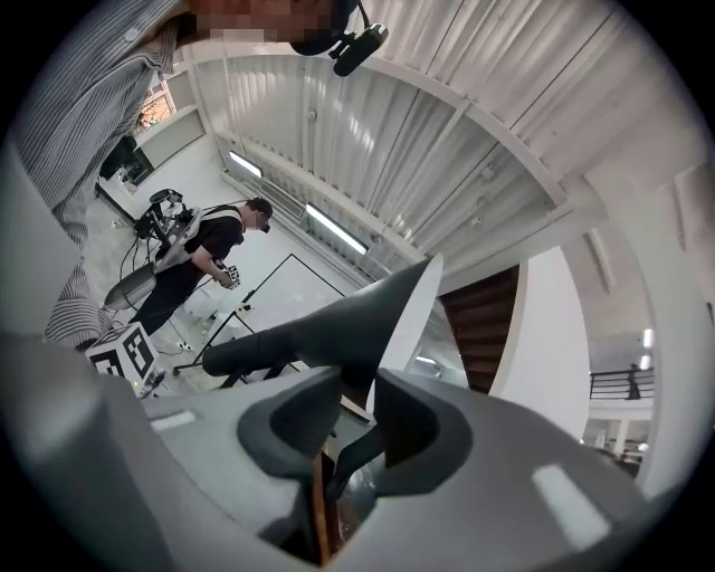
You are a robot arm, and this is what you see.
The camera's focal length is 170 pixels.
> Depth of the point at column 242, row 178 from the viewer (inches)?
125.5
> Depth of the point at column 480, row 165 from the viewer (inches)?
41.8
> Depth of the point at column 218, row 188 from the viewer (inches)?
125.9
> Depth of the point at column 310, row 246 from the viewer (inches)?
132.7
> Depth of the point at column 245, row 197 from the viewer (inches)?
130.4
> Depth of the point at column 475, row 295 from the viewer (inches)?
81.2
